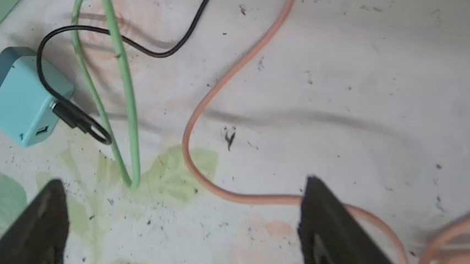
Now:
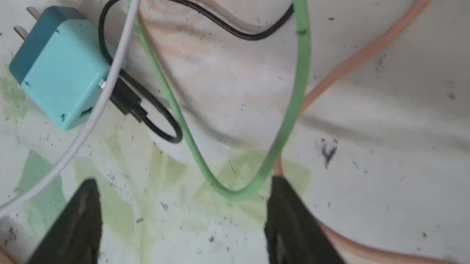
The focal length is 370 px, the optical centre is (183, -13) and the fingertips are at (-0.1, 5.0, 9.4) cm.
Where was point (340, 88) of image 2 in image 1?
[234, 86]
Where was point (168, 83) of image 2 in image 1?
[101, 99]
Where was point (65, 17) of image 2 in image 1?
[19, 55]
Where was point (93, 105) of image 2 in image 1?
[47, 124]
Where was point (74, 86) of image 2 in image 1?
[29, 111]
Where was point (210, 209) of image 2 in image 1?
[146, 198]
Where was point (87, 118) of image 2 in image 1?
[43, 137]
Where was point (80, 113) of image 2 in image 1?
[36, 132]
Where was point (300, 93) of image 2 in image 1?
[198, 91]
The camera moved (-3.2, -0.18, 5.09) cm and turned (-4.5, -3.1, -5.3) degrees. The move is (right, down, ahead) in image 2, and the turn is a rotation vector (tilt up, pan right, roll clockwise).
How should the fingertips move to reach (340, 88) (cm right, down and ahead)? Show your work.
Match in image 1: (234, 86)
Lens distortion: small
With the camera's turn undone = (234, 86) rotated by (4.5, 3.1, 5.3) degrees = (245, 61)
Shift in x = 245 - 340 = -95 px
Pixels from centre = 245 - 183 = 62 px
Depth = (focal length · move right - pixels from centre · move ahead) / shift = (370 · (-3.2) - 62 · 5.09) / (-95) = (-1184 - 315.58) / (-95) = -1499.58 / (-95) = 15.8 cm
Right of the camera ≈ 6.7 cm
Down from the camera ≈ 4.0 cm
Offset = (right, down, depth) - fingertips = (6.7, 4.0, 15.8) - (-0.1, 5.0, 9.4) = (6.8, -1.0, 6.4) cm
Between the fingers? no
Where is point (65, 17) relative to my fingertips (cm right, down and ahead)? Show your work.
Match in image 1: (19, 55)
Lens distortion: small
With the camera's turn undone = (19, 55) rotated by (4.5, 3.1, 5.3) degrees = (40, 10)
Shift in x = 40 - 65 = -25 px
Pixels from centre = 40 - 183 = -143 px
Depth = (focal length · move right - pixels from centre · move ahead) / shift = (370 · (-3.2) - (-143) · 5.09) / (-25) = (-1184 - (-727.87)) / (-25) = -456.13 / (-25) = 18.2 cm
Right of the camera = (x - centre x) · depth / focal length = (65 - 183) · 18.2 / 370 = -5.8 cm
Down from the camera = (y - centre y) · depth / focal length = (17 - (-13)) · 18.2 / 370 = 1.5 cm
Offset = (right, down, depth) - fingertips = (-5.8, 1.5, 18.2) - (-0.1, 5.0, 9.4) = (-5.7, -3.5, 8.8) cm
Between the fingers? no
